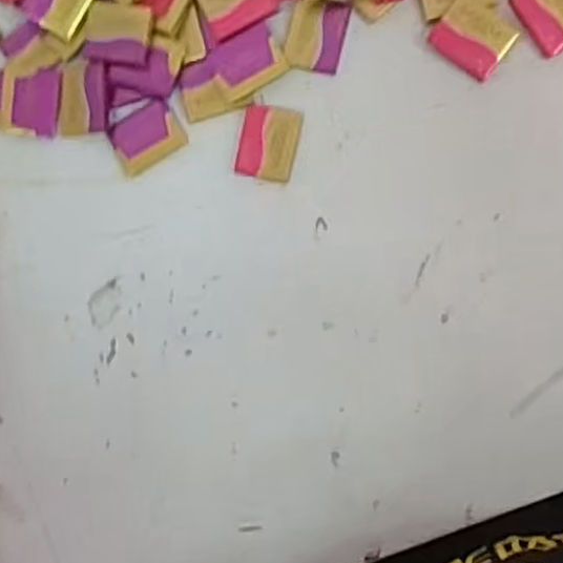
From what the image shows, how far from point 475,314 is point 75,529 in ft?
0.865

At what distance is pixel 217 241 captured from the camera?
0.422 metres

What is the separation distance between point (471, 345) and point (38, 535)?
27.6 cm

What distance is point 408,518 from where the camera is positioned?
40.2 cm

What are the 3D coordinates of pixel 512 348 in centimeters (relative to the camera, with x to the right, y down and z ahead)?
(12.5, 3.6, 39.9)

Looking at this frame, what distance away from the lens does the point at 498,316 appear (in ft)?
1.318

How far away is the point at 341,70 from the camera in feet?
1.373

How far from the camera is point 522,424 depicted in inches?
15.56

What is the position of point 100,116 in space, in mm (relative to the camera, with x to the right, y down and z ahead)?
(-105, -96, 428)

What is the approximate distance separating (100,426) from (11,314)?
3.45 inches

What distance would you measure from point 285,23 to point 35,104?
15.3cm

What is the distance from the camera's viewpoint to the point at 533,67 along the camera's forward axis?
1.329 feet

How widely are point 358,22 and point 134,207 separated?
164 millimetres

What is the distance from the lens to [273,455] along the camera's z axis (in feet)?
1.349

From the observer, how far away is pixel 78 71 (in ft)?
1.414

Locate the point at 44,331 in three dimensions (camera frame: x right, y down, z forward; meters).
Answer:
(-0.141, 0.030, 0.434)

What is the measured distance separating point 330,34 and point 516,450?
0.251 metres

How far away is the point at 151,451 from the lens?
1.384ft
